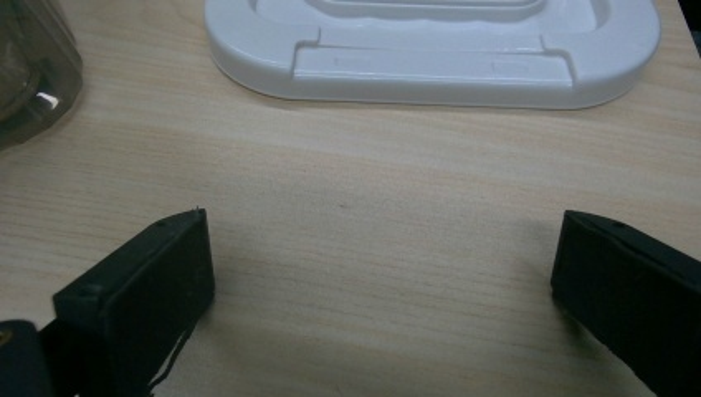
(1) Distance from camera to pixel <134, 22> minus distance to the white lid at <430, 50>: what is it in centimetres?
Solution: 2.2 centimeters
(2) I'm trying to tell which is farther from the camera, pixel <339, 301> or pixel <237, 81>.
Solution: pixel <237, 81>
(3) Pixel <404, 318> — depth in centimetres?
Solution: 9.4 centimeters
(4) For this image, determine the depth of pixel <35, 240>. Report lengths in centimetres.
Solution: 10.4 centimeters
(5) the depth at pixel <314, 220> in centimetres?
Solution: 10.7 centimeters
